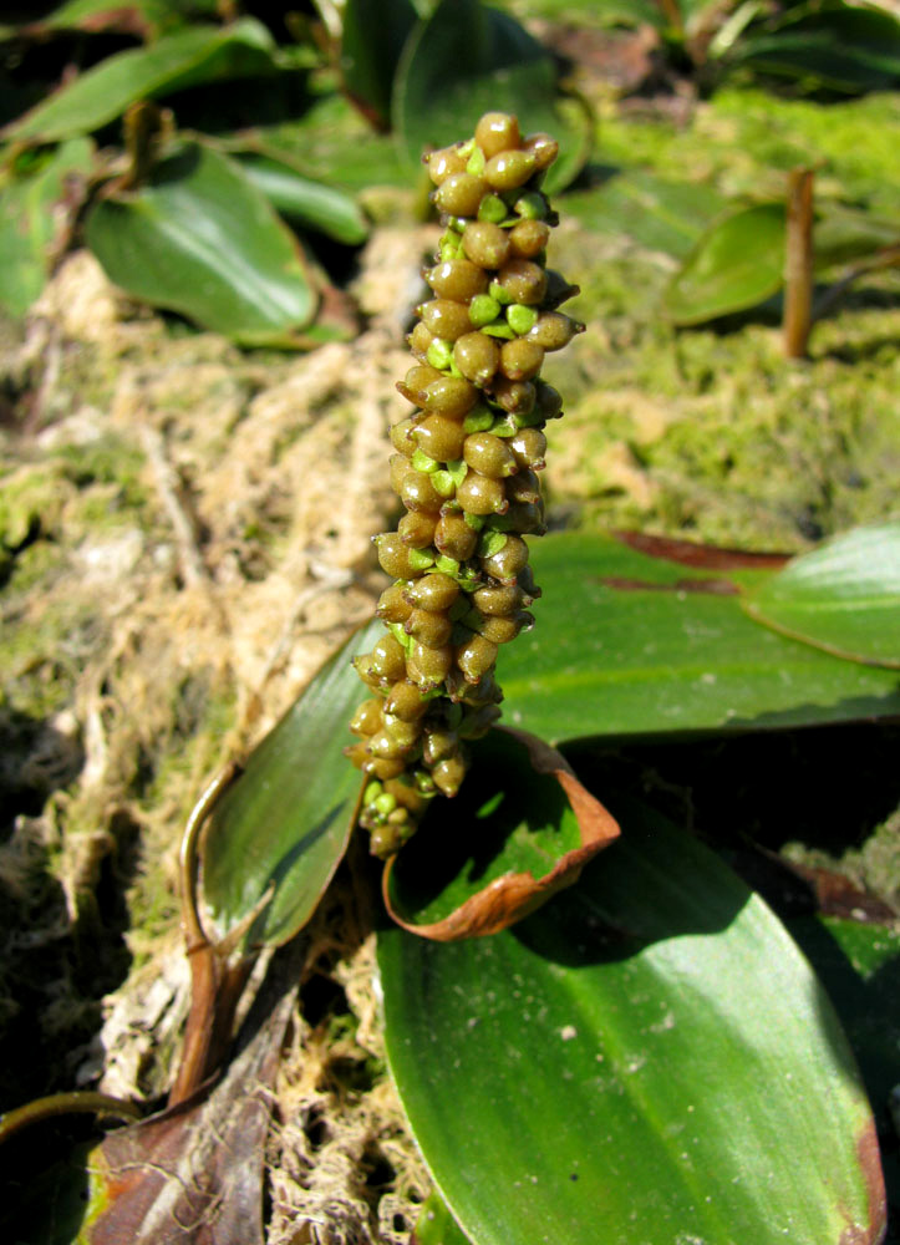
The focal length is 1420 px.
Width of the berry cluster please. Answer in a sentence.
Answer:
To grasp the berry cluster, the gripper must open about 7 mm.
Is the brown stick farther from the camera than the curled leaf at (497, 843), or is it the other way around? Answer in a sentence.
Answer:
Of the brown stick and the curled leaf at (497, 843), the more distant from the viewpoint is the brown stick.
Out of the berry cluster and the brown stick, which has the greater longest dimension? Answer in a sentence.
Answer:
In the comparison of the berry cluster and the brown stick, the larger is the berry cluster.
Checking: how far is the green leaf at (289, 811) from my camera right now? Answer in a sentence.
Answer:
The z-distance from the camera to the green leaf at (289, 811) is 91 mm.
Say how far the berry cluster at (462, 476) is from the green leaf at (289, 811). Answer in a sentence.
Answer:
The segment joining the berry cluster at (462, 476) and the green leaf at (289, 811) has a length of 30 mm.
